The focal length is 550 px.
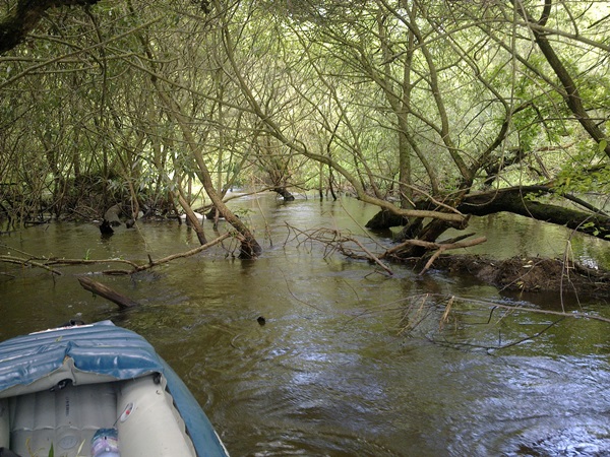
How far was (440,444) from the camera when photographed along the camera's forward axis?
4016 mm

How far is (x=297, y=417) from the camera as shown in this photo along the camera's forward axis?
14.4 ft

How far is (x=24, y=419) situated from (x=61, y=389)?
0.25m

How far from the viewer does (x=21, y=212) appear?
12.2 metres

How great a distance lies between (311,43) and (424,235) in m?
3.79

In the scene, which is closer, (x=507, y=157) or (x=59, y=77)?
(x=59, y=77)

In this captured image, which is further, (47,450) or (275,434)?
(275,434)

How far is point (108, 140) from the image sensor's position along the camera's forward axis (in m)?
8.89

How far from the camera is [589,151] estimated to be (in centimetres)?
647

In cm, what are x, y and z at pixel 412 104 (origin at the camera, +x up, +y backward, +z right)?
(248, -1093, 213)

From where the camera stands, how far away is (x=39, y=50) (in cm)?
645

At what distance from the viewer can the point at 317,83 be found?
12328mm

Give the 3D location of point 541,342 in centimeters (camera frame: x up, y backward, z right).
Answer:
(-122, -585, 252)

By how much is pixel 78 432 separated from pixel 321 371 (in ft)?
8.32

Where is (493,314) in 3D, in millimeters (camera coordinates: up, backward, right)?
(-1063, -6801, 2334)

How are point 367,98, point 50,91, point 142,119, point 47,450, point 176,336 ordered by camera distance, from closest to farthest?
point 47,450 < point 176,336 < point 50,91 < point 142,119 < point 367,98

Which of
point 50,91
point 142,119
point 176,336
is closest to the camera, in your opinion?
point 176,336

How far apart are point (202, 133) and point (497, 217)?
403 inches

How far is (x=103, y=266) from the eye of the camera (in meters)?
9.55

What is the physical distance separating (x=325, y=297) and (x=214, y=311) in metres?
1.60

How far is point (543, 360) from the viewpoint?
540cm

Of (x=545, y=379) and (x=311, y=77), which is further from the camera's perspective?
(x=311, y=77)

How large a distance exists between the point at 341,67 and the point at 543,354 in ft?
20.4
